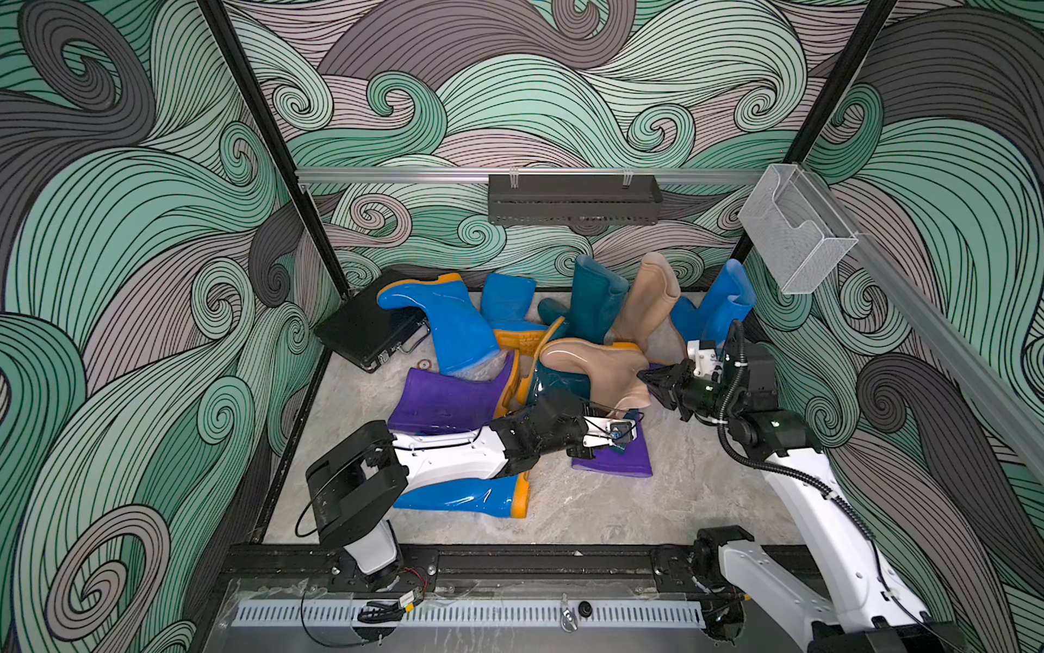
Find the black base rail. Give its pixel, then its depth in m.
(553, 566), 0.765 m
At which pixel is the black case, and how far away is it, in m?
(370, 333), 1.081 m
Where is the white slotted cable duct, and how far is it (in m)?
(244, 615), 0.707 m
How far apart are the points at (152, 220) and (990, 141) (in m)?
1.252
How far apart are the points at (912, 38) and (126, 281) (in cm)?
132.5
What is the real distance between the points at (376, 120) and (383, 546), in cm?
83.8
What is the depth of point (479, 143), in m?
0.945
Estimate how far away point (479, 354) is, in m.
1.024
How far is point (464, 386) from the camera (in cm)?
100.8
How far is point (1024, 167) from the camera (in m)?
0.529
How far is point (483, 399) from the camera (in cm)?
94.5
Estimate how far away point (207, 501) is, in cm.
72.5
